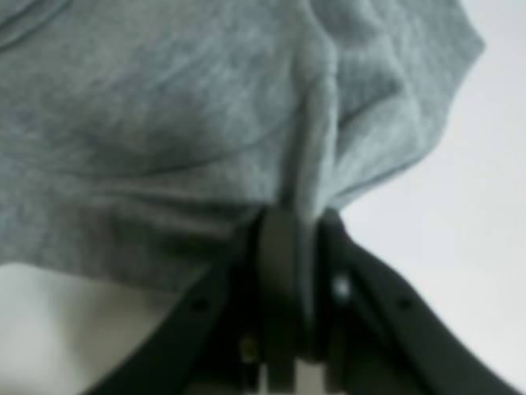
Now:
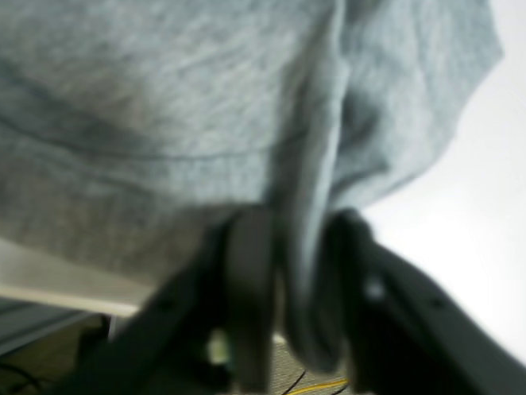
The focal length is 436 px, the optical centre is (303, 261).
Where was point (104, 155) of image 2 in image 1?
moved
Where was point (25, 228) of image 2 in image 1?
moved
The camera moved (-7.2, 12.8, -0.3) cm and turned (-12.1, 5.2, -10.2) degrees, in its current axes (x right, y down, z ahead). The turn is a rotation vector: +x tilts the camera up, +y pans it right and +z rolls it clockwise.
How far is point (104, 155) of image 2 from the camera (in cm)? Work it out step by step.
Same point in image 1: it moved, so can't triangulate
Depth by eye ~ 11.4 cm
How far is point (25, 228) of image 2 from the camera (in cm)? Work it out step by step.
Same point in image 1: it moved, so can't triangulate
Depth by eye ~ 11.4 cm
